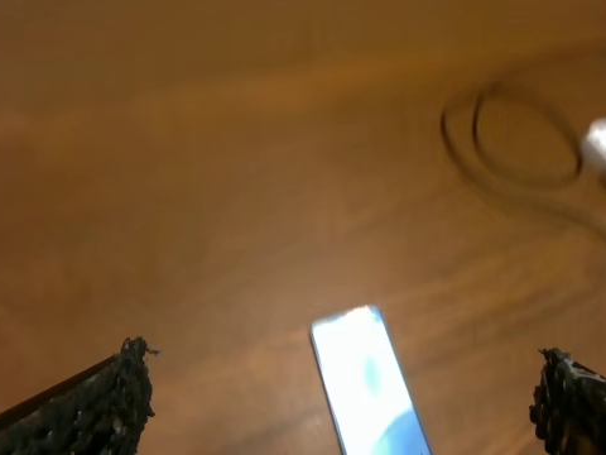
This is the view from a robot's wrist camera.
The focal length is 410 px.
Query: What's the forward offset of the phone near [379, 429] from the fingertips along the tool axis? A rough figure will do.
Result: around 7 inches
Query: What translation, sideways and vertical only, points the jaws at the phone? A rough figure will do.
Result: 1 inch right / 10 inches down
